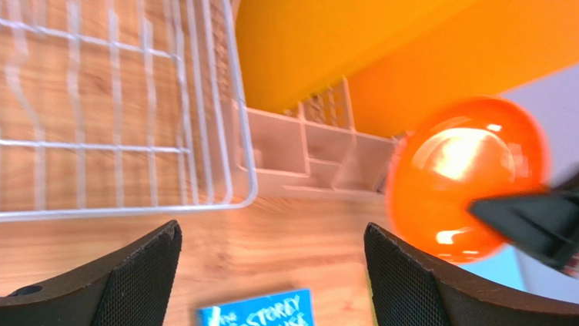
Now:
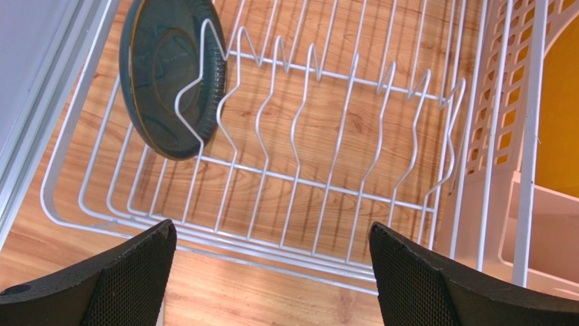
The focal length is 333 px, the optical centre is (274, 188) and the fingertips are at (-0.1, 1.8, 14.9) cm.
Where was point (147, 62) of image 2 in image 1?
out of view
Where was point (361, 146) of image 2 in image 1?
[109, 106]
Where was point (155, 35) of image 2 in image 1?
out of view
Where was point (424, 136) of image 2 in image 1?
[165, 91]
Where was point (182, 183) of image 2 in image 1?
out of view
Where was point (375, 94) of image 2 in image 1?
[111, 55]
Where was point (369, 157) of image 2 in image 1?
[119, 115]
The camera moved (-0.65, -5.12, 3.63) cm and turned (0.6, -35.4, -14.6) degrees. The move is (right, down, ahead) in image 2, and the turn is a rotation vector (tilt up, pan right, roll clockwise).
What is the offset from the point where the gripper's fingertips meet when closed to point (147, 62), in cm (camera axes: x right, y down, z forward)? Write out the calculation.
In image 1: out of view, so can't triangulate
Estimated depth ~ 24.5 cm
Right of the camera = (x - centre x) * depth / focal length = (147 - 274) * 24.5 / 333 = -9.3 cm
Down from the camera = (y - centre y) * depth / focal length = (62 - 188) * 24.5 / 333 = -9.3 cm
Offset = (right, down, depth) - fingertips = (-9.3, -9.3, 24.5) - (-0.1, 1.8, 14.9) = (-9.2, -11.1, 9.6) cm
Between the fingers? no
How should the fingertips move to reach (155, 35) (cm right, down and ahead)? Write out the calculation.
In image 1: out of view, so can't triangulate
Estimated depth ~ 25.1 cm
Right of the camera = (x - centre x) * depth / focal length = (155 - 274) * 25.1 / 333 = -9.0 cm
Down from the camera = (y - centre y) * depth / focal length = (35 - 188) * 25.1 / 333 = -11.5 cm
Offset = (right, down, depth) - fingertips = (-9.0, -11.5, 25.1) - (-0.1, 1.8, 14.9) = (-8.9, -13.3, 10.2) cm
Between the fingers? no
